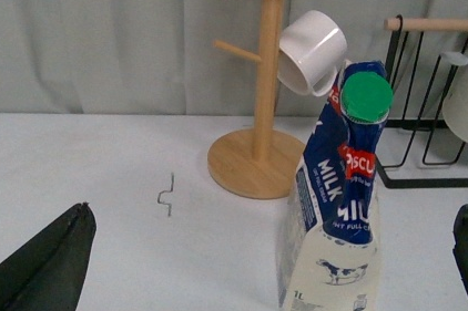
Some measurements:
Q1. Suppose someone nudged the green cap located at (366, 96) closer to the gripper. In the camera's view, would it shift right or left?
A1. left

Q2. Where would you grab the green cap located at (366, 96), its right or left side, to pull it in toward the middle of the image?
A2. left

